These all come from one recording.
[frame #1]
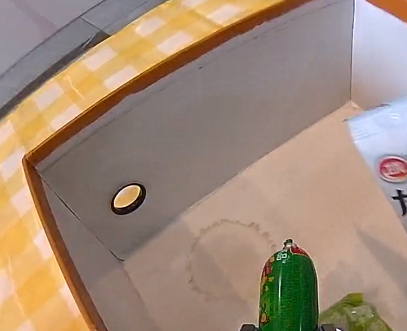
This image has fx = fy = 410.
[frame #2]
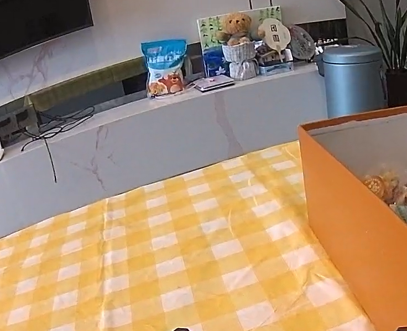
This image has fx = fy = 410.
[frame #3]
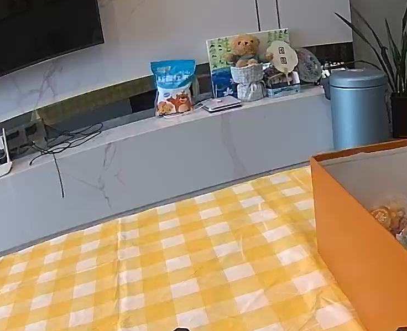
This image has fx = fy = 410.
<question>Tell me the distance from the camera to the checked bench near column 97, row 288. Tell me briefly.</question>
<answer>Around 19 inches.</answer>
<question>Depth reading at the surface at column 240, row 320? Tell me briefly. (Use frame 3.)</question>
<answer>About 15 inches.</answer>
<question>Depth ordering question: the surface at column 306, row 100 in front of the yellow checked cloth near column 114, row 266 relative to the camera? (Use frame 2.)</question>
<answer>No</answer>
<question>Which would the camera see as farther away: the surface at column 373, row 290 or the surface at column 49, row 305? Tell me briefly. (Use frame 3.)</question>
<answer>That's the surface at column 49, row 305.</answer>
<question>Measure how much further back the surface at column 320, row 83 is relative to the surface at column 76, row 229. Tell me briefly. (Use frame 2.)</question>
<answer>45 inches farther.</answer>
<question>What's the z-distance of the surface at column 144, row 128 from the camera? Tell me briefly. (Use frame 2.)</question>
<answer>Looks like 65 inches.</answer>
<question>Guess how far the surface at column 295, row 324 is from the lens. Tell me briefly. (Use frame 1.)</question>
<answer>Depth: 5 inches.</answer>
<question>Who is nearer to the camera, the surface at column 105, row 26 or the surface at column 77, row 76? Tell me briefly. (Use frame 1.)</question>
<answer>The nearer one is the surface at column 77, row 76.</answer>
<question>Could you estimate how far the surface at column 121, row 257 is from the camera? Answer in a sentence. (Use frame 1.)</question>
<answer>The camera is 10 inches from the surface at column 121, row 257.</answer>
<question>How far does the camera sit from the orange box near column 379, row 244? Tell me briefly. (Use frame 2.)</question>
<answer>That's 10 inches.</answer>
